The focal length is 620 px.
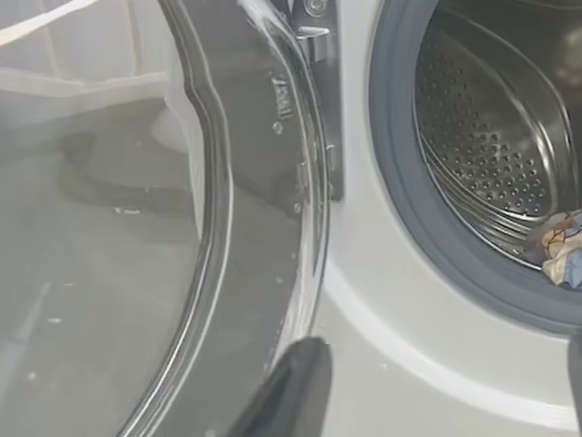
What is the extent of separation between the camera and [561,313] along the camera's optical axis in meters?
0.430

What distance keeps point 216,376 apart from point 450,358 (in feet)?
0.732

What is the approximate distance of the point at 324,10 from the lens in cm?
40.9

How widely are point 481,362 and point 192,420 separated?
0.242 metres

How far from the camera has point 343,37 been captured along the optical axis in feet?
1.360

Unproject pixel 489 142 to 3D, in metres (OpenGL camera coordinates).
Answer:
(0.246, 0.097, -0.747)

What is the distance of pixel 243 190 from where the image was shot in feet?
1.042

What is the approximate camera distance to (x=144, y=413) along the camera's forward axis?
1.064 feet

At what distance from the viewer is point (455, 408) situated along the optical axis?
46.7 centimetres

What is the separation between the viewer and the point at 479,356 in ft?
1.521

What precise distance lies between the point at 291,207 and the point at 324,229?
0.78 inches

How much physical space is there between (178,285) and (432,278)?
20.1 centimetres

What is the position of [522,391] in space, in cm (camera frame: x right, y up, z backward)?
(18.4, -14.0, -45.8)

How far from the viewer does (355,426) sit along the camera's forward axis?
1.671 feet

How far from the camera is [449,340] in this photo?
468mm

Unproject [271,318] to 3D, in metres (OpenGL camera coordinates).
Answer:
(-0.008, -0.048, -0.301)

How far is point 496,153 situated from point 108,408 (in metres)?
0.572
